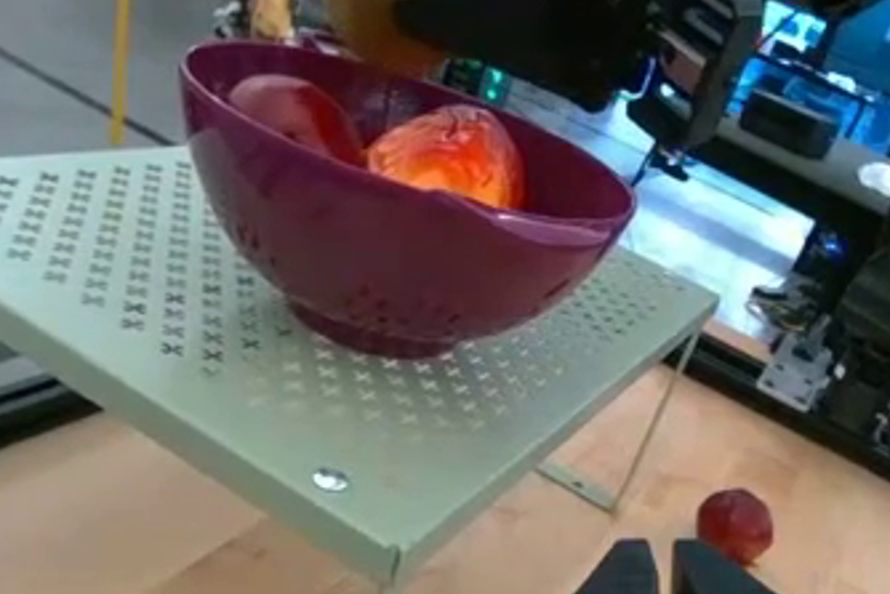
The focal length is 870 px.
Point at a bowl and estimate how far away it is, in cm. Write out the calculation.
Position in the image: (406, 267)
Edge pixels: (187, 131), (574, 289)
Size in pixels = sqrt((574 - 187)^2 + (289 - 131)^2) = 418 px
Actual size ≈ 11.9 cm
Distance = focal length * actual size / size in pixels = 870 * 11.9 / 418 = 24.8 cm
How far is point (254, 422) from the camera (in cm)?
23.4
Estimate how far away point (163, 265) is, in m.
0.290
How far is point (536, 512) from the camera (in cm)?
51.7
